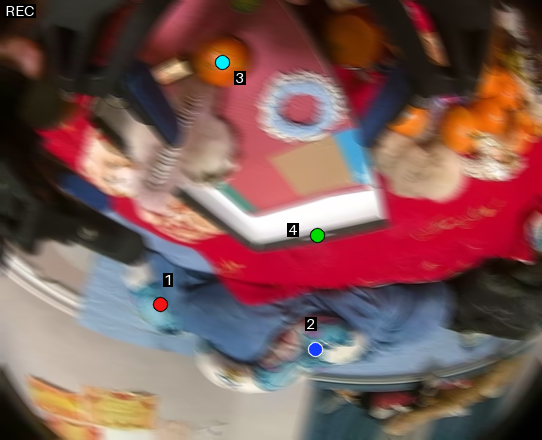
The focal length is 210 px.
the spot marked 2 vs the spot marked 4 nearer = spot marked 4
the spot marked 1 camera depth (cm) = 54.5
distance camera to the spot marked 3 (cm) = 10.9
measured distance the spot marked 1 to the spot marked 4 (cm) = 56.3
